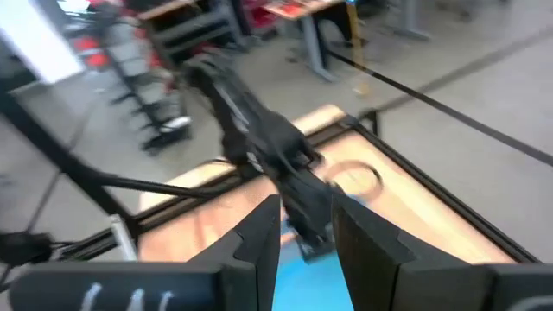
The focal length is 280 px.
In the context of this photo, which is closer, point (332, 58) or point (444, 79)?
point (444, 79)

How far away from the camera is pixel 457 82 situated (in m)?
2.346

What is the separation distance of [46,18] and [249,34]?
118.62 inches

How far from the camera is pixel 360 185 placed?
0.715m

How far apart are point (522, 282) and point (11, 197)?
3.995 m

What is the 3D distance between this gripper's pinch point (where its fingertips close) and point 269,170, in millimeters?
307

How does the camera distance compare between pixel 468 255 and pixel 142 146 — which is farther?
pixel 142 146

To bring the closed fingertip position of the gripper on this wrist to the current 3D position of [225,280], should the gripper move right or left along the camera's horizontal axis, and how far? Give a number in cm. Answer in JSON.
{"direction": "left", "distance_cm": 1.7}

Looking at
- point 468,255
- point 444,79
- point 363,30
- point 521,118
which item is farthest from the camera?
point 363,30

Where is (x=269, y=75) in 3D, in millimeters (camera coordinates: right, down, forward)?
(-108, -1020, 3509)

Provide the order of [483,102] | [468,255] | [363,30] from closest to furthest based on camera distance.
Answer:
[468,255], [483,102], [363,30]

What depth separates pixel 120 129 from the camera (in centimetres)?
342.4

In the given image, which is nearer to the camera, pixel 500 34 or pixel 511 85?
pixel 511 85

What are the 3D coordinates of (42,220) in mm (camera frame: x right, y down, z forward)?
(-2055, 557, 2426)

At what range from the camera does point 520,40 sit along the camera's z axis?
2.560 m

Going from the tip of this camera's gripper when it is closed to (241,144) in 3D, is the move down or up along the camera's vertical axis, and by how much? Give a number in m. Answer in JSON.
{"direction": "up", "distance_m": 0.051}

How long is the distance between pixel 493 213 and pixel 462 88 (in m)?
1.256

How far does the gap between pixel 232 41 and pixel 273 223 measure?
4.776 m

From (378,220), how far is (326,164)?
73.7 centimetres

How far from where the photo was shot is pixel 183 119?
279.2 cm

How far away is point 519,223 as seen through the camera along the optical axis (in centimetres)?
135.8

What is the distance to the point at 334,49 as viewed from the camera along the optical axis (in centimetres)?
354.2

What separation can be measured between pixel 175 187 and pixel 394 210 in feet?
1.858

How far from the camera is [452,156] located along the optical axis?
5.838ft

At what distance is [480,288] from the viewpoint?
0.038 meters

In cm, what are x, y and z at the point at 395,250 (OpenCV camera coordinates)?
(2.6, 2.1, 6.3)

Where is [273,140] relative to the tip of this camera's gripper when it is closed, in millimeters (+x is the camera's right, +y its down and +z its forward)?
(-17, -42, 295)
